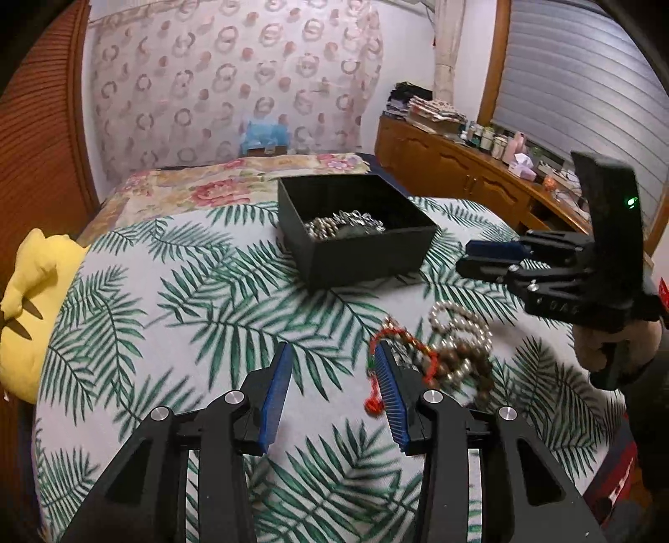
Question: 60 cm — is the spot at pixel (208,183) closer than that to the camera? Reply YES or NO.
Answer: NO

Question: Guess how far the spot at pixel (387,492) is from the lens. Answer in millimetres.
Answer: 117

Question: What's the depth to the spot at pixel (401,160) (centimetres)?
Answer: 182

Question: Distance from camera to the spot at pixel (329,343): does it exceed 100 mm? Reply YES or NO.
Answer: YES

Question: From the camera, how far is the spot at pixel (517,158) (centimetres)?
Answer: 101

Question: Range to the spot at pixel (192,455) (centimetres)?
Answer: 12

